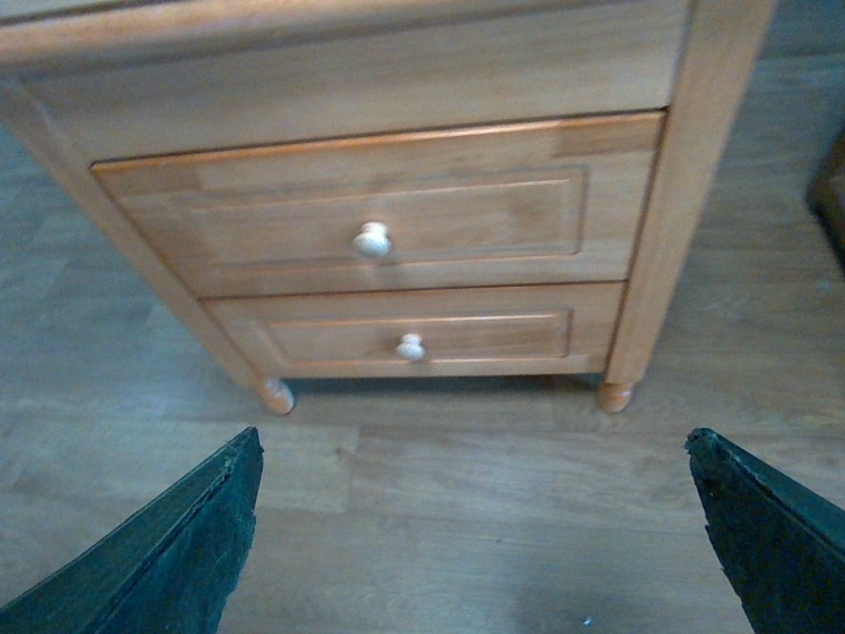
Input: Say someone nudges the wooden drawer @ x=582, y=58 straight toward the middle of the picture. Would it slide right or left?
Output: left
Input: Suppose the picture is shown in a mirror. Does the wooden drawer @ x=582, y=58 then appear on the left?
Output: yes
